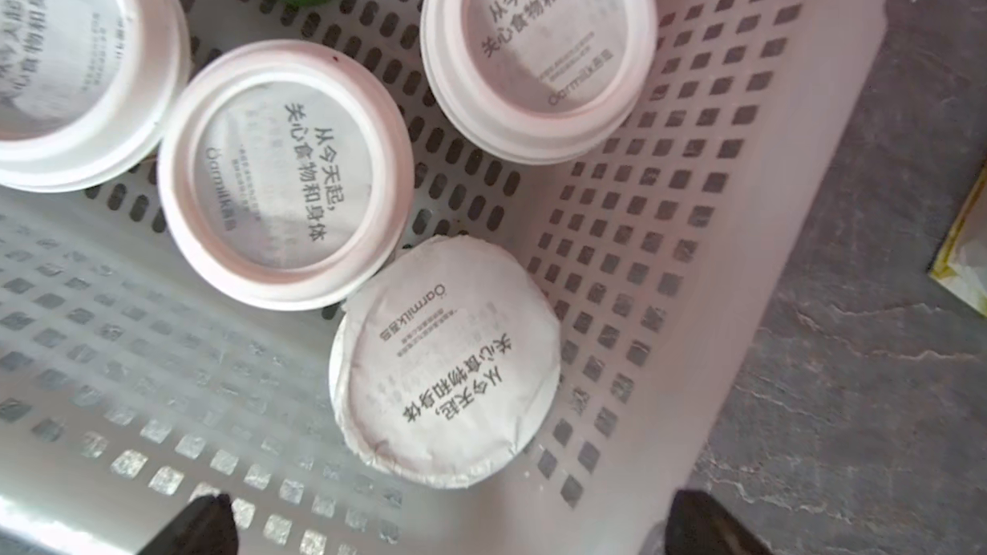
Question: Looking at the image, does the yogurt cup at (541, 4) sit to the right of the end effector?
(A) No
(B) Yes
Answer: (B) Yes

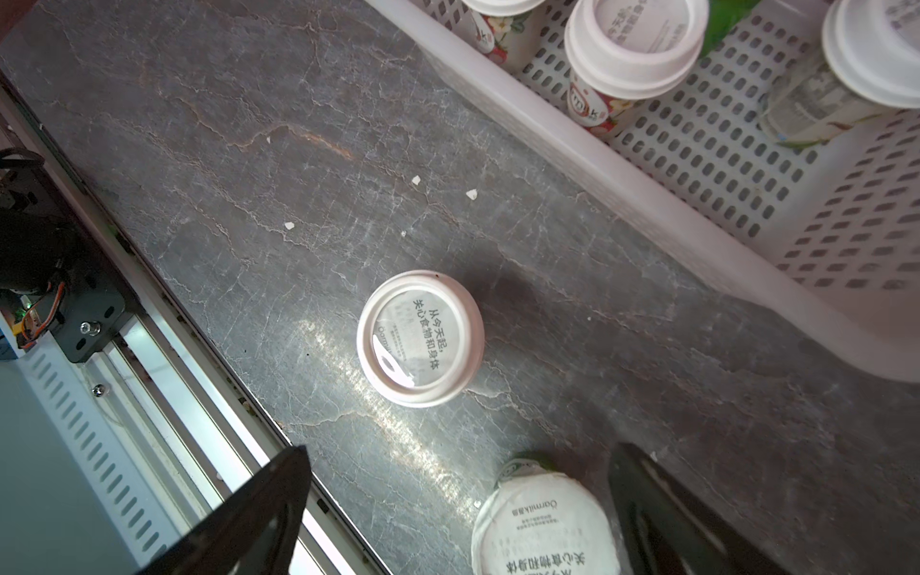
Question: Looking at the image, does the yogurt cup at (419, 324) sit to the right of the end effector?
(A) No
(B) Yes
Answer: (A) No

